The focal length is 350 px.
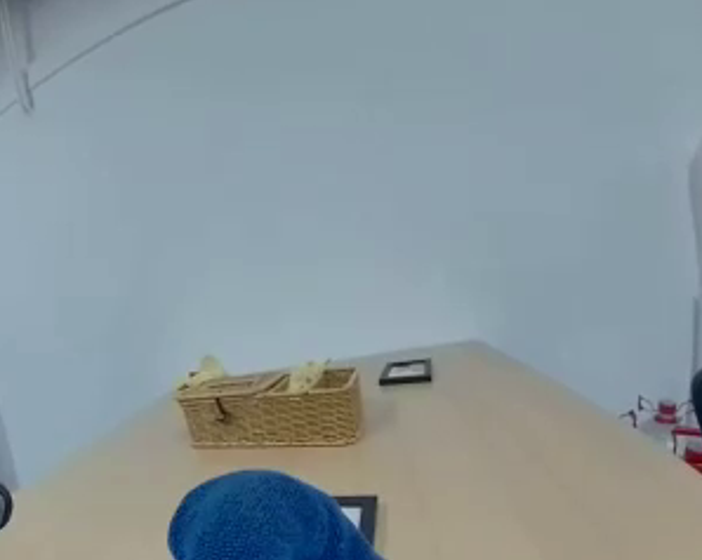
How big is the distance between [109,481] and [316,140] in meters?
1.085

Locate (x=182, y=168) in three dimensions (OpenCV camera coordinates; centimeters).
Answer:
(-53.6, -40.4, 114.9)

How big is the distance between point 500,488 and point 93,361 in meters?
1.405

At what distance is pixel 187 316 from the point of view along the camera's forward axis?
113.4 cm

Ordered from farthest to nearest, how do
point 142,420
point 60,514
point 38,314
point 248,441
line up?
point 38,314, point 142,420, point 248,441, point 60,514

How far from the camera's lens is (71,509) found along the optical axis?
32.4 cm

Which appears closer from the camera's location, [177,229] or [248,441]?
[248,441]

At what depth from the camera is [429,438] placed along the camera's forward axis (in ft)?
1.577

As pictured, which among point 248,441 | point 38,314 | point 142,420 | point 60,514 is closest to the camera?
point 60,514

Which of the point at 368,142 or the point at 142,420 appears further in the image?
the point at 368,142

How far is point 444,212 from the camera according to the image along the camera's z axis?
1.146 meters

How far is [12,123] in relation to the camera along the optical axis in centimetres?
115.9

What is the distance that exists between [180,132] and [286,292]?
26.04 inches

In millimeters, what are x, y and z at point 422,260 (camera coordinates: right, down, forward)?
(215, -62, 1141)

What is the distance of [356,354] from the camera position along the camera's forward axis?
3.716 ft

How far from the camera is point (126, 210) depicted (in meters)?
1.144

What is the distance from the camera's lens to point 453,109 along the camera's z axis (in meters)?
1.154

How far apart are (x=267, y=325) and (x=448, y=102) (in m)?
0.901

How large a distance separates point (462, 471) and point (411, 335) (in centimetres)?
75.8

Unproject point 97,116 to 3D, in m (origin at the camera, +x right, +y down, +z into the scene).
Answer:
(-0.880, -0.690, 1.154)

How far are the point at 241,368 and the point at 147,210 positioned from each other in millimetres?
648

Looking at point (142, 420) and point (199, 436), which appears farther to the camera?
point (142, 420)

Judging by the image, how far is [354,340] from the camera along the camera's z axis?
44.66 inches
